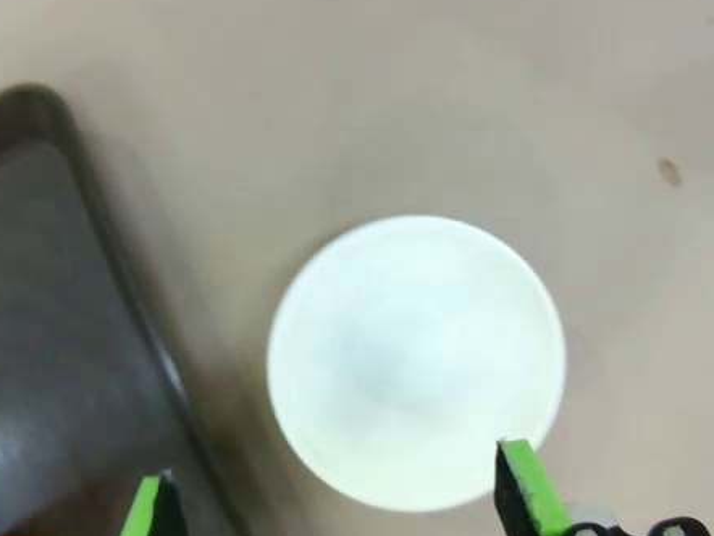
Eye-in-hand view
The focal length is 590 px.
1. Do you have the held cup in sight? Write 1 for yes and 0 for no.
0
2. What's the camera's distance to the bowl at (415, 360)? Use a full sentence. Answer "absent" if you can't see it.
From where the picture was taken, the bowl at (415, 360) is about 25.8 cm away.
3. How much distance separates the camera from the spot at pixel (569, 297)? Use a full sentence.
Along the camera's viewing axis, the spot at pixel (569, 297) is 28.2 cm out.
